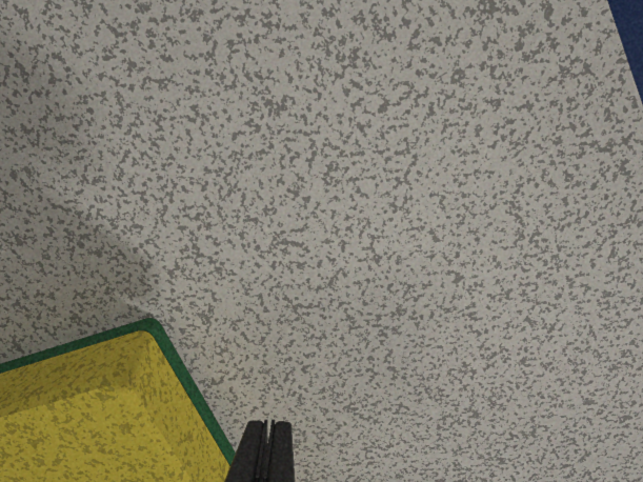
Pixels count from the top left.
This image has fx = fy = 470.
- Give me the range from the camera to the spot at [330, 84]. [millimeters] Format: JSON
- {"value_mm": 118}
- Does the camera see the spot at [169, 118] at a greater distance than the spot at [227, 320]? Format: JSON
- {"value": false}
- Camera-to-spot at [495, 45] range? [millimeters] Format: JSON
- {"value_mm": 113}
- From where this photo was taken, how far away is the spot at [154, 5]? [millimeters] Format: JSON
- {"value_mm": 111}
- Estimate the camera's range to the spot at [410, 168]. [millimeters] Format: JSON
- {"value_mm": 126}
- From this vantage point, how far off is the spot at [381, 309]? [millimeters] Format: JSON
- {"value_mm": 143}
